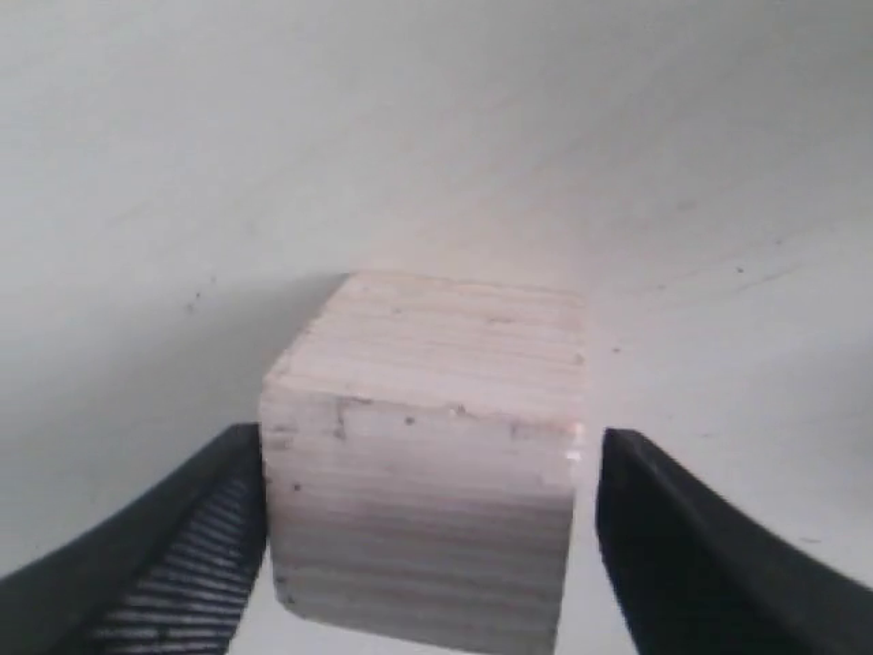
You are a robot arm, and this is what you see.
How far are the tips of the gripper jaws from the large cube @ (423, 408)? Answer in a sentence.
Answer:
Right now, the large cube @ (423, 408) is 0.029 metres from the gripper tips.
